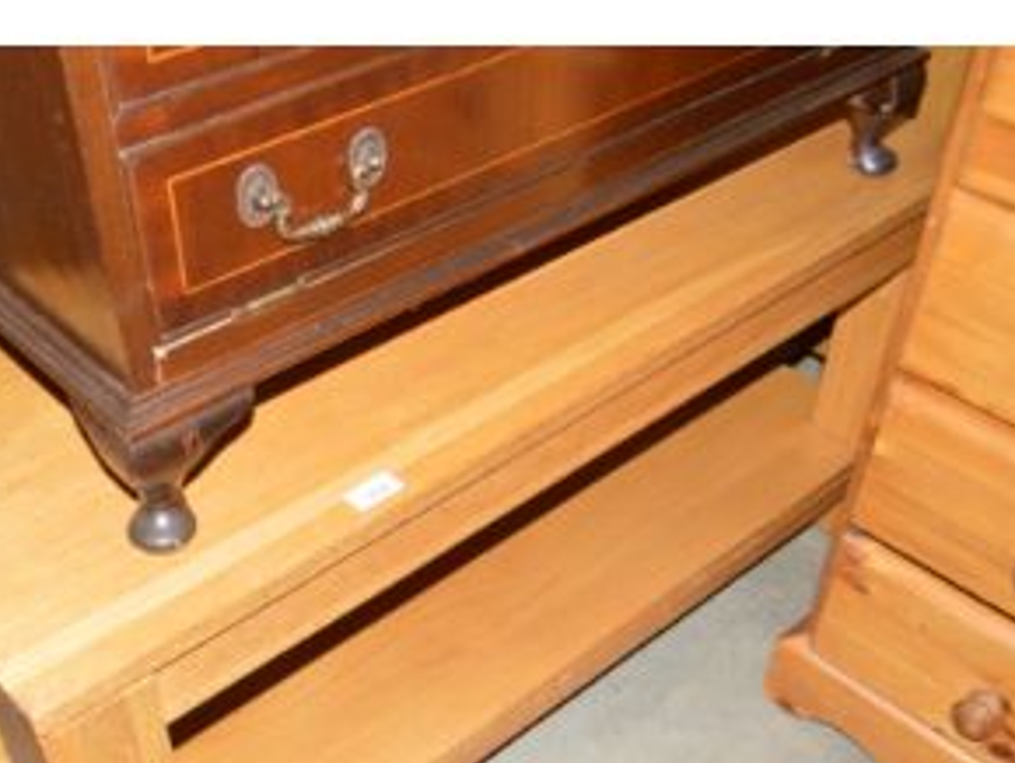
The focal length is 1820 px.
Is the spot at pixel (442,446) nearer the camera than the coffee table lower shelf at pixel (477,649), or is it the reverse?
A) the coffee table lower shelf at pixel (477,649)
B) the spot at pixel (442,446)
B) the spot at pixel (442,446)
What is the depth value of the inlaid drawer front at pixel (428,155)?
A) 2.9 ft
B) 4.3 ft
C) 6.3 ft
B) 4.3 ft
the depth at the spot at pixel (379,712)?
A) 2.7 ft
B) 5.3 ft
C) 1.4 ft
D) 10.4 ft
B) 5.3 ft
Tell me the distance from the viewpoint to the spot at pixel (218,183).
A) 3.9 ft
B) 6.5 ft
A) 3.9 ft
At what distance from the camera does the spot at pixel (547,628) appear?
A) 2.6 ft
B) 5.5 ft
B) 5.5 ft
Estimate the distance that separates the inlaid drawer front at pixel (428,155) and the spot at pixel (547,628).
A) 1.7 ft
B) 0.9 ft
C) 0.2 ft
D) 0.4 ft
A) 1.7 ft
